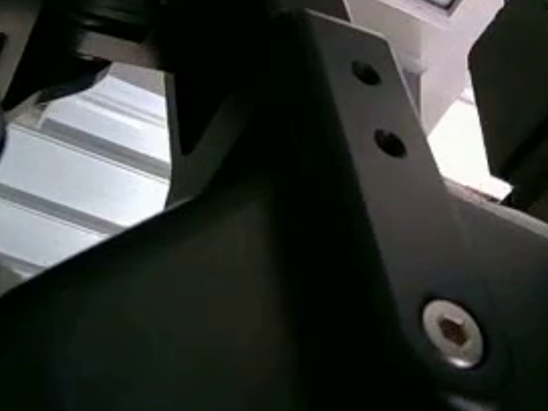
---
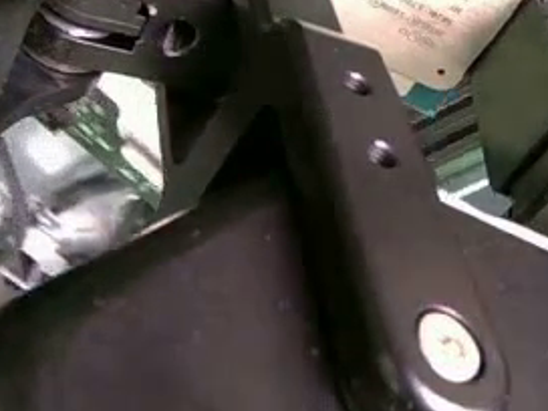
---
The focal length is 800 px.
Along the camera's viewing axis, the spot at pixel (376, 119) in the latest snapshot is 8.7 cm out.
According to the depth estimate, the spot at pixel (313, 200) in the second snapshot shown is 7.8 cm from the camera.
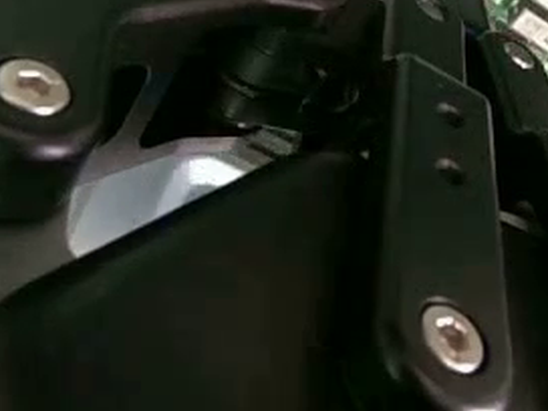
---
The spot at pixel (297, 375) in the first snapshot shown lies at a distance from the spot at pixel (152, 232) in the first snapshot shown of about 1.8 cm.
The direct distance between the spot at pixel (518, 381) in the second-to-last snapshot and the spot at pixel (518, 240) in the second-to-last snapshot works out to 2.2 cm.
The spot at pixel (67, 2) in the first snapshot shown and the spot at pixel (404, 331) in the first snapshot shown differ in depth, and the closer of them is the spot at pixel (404, 331) in the first snapshot shown.
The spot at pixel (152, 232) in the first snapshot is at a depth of 7.5 cm.
